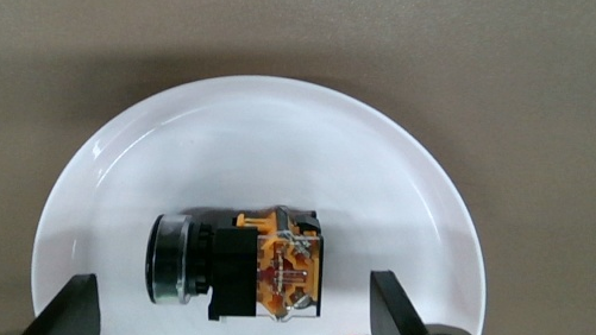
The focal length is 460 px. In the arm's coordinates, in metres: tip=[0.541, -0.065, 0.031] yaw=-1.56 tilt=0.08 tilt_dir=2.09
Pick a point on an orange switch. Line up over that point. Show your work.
Orange switch: at (238, 264)
Where the gripper would land: (236, 268)
Error right in the picture ≈ 0.001 m
Error up in the picture ≈ 0.002 m
Picture right, in the arm's axes = (cos(yaw), sin(yaw)) = (cos(-1.56), sin(-1.56)) = (0.011, -1.000)
Picture up, in the arm's axes = (-sin(yaw), cos(yaw)) = (1.000, 0.011)
Move = error right * picture right + error up * picture up = 0.001 * (0.011, -1.000) + 0.002 * (1.000, 0.011) = (0.002, -0.001) m
New position = tip + move = (0.541, -0.065) + (0.002, -0.001) = (0.543, -0.066) m
Distance to move = sqrt(0.002^2 + (-0.001)^2) = 0.002 m
Lined up before the move (within 0.02 m)? 0.002 < 0.02, so yes
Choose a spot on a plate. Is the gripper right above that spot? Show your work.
Plate: at (238, 124)
Where the gripper would land: (236, 268)
Error right in the picture ≈ 0.000 m
Error up in the picture ≈ 0.051 m
Picture right, in the arm's axes = (cos(yaw), sin(yaw)) = (cos(-1.56), sin(-1.56)) = (0.011, -1.000)
Picture up, in the arm's axes = (-sin(yaw), cos(yaw)) = (1.000, 0.011)
Move = error right * picture right + error up * picture up = 0.000 * (0.011, -1.000) + 0.051 * (1.000, 0.011) = (0.051, 0.001) m
New position = tip + move = (0.541, -0.065) + (0.051, 0.001) = (0.592, -0.064) m
Distance to move = sqrt(0.051^2 + 0.001^2) = 0.051 m
Lined up (within 0.02 m)? 0.051 >= 0.02, so no
